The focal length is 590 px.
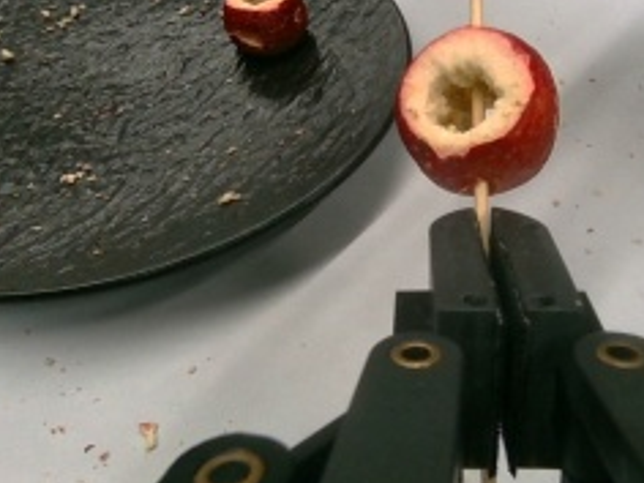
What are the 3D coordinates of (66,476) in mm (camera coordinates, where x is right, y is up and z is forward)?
(-59, -55, 152)

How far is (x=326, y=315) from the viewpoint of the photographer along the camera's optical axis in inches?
6.77

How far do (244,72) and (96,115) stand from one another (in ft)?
0.176

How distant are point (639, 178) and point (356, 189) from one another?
0.327 feet

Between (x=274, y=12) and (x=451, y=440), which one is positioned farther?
(x=274, y=12)

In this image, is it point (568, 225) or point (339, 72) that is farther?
point (339, 72)

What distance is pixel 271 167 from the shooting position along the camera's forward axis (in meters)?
0.190

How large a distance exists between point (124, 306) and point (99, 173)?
0.157ft

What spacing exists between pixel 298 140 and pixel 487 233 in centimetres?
10.9

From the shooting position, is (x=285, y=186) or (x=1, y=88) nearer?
(x=285, y=186)

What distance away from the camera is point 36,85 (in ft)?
0.770

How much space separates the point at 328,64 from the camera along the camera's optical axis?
8.83 inches

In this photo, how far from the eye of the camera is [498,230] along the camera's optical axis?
0.316 feet

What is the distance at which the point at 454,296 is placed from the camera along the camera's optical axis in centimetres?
7.9

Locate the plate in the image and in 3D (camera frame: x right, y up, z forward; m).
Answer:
[50,115], at (-0.093, 0.044, 0.223)

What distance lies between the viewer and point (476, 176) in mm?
96

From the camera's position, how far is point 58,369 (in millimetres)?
171

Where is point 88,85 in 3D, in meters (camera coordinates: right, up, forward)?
(-0.084, 0.057, 0.233)
